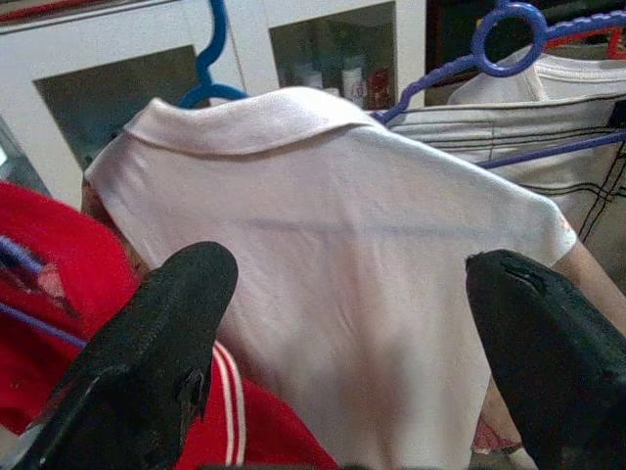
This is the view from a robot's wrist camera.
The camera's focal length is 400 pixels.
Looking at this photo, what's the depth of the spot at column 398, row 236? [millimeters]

Approximately 209 millimeters.

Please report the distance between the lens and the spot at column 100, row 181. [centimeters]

28.1 centimeters, roughly.

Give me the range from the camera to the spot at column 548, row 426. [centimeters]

Around 7.0 centimeters.

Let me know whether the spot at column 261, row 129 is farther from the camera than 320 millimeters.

No

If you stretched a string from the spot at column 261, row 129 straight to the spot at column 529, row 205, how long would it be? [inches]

It's about 5.1 inches.

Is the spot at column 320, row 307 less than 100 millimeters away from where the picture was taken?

No

